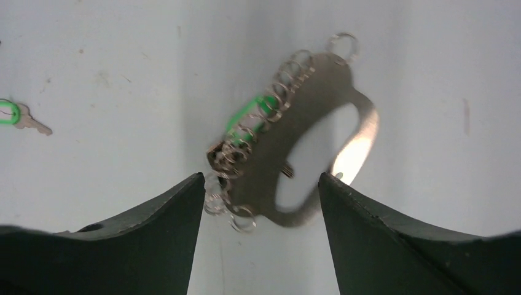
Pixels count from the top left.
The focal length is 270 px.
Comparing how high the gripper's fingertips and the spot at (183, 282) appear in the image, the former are higher.
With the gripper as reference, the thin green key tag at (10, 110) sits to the left.
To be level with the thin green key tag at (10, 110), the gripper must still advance 0.120 m.
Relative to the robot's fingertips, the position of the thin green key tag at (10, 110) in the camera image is higher.
